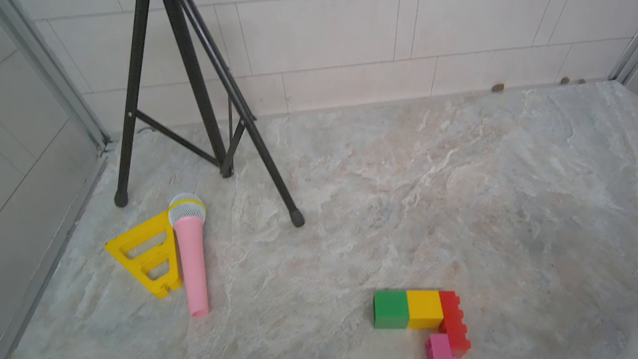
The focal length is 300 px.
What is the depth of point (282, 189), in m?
0.431
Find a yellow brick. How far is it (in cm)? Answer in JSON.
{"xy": [423, 300], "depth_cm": 34.9}
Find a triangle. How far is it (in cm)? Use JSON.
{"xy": [151, 259], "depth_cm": 41.3}
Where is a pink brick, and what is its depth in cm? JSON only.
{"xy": [438, 349], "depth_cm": 31.7}
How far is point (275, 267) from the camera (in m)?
0.414
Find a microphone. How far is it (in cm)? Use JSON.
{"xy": [187, 211], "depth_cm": 42.9}
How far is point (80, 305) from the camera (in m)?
0.389
